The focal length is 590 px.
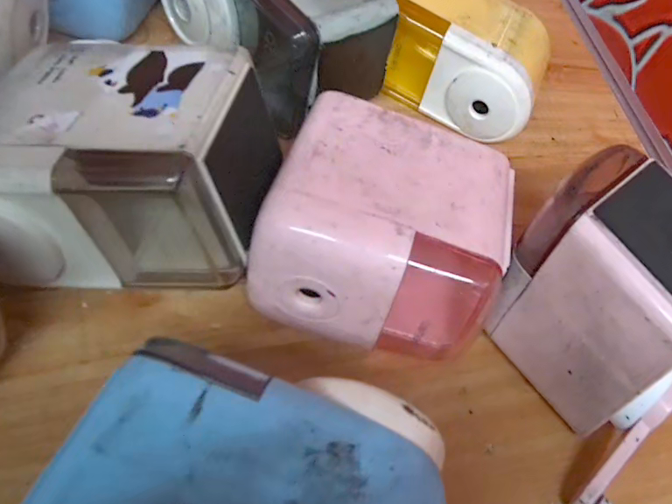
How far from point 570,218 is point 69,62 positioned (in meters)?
0.160

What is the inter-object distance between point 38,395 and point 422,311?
0.369ft

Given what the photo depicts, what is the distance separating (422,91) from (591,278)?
0.147 m

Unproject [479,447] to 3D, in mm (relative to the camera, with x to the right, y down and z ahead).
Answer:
(52, 65, 209)

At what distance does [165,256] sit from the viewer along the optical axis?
19.1 centimetres

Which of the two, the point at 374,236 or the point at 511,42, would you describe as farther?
the point at 511,42

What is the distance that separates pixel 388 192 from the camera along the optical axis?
19.2 centimetres

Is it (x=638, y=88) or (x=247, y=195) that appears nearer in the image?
(x=247, y=195)

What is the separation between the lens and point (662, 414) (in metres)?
0.190

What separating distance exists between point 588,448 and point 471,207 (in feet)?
0.326

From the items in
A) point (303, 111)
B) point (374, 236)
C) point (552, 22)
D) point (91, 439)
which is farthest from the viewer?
point (552, 22)

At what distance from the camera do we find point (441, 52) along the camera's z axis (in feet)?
0.868

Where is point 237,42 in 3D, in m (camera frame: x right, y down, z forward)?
(-0.036, -0.079, 0.250)

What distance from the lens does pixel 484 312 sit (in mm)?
193

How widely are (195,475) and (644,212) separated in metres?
0.139

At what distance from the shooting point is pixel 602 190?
17.3cm

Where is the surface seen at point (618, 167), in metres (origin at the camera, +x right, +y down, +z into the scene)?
(0.094, -0.026, 0.180)

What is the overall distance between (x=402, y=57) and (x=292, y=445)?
0.635 feet

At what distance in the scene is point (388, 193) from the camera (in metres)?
0.192

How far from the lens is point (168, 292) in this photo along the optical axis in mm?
228

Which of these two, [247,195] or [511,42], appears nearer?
[247,195]

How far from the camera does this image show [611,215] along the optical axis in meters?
0.166

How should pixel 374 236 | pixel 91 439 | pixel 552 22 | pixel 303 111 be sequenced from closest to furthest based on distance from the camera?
1. pixel 91 439
2. pixel 374 236
3. pixel 303 111
4. pixel 552 22
